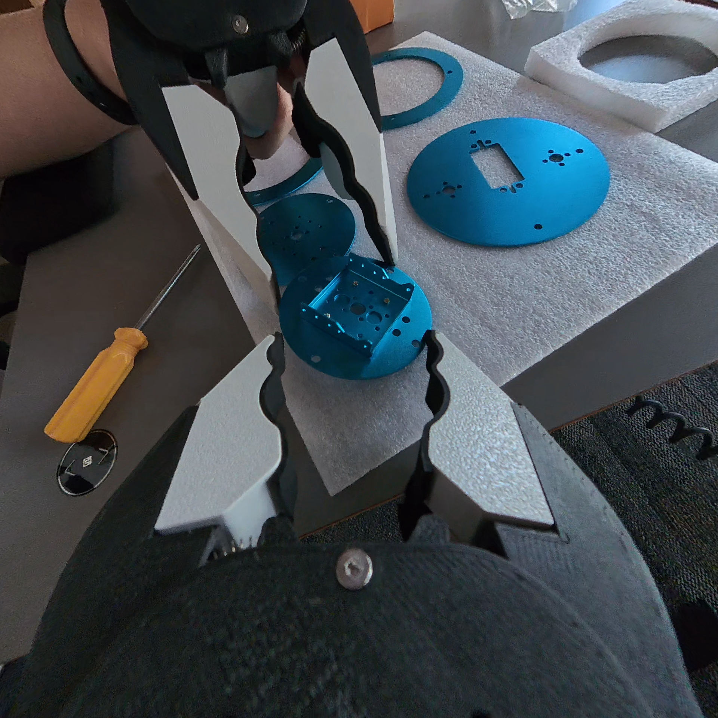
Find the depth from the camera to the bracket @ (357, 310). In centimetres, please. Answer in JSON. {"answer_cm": 15.8}
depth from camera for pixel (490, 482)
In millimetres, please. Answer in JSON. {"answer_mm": 68}
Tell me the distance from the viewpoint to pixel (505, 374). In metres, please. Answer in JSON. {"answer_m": 0.144}
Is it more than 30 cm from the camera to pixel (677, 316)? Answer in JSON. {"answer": false}
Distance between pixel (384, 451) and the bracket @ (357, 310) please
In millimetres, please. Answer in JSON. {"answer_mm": 71}
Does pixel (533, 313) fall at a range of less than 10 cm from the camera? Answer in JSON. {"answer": false}
